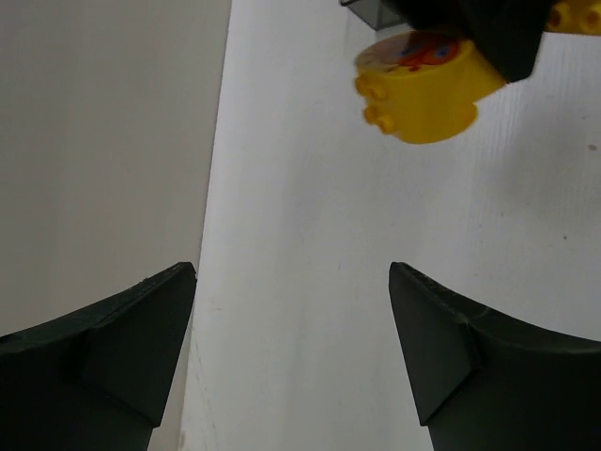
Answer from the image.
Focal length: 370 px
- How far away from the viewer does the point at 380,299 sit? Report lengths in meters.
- ~0.383m
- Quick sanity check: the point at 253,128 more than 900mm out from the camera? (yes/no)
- No
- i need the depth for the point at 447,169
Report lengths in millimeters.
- ~346mm
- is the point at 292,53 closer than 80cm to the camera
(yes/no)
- Yes
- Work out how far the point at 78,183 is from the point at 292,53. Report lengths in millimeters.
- ~319mm
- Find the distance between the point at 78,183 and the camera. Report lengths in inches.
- ~17.6in
